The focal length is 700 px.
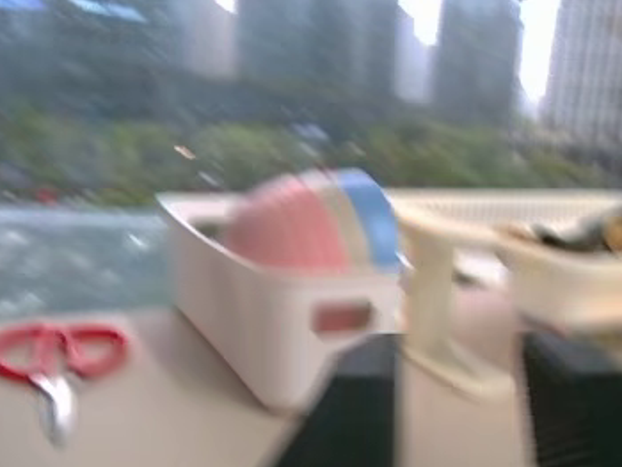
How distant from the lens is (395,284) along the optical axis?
38.2 cm

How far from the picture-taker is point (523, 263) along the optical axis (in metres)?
0.440

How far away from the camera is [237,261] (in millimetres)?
400

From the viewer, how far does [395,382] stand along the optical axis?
7.6 centimetres

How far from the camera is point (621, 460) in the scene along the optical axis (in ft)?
0.216

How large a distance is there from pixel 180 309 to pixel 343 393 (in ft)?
1.561

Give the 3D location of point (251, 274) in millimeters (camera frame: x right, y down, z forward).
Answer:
(-31, 23, 386)

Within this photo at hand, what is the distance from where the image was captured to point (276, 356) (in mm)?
378

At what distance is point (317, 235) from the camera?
40.1cm

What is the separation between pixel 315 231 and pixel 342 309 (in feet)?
0.178

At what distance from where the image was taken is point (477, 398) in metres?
0.411

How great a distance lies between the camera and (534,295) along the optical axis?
1.450 ft

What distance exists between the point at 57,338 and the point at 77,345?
20 millimetres

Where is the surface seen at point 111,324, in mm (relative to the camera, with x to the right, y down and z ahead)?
(-137, 64, 498)

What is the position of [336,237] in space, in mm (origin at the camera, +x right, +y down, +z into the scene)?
(15, 3, 399)
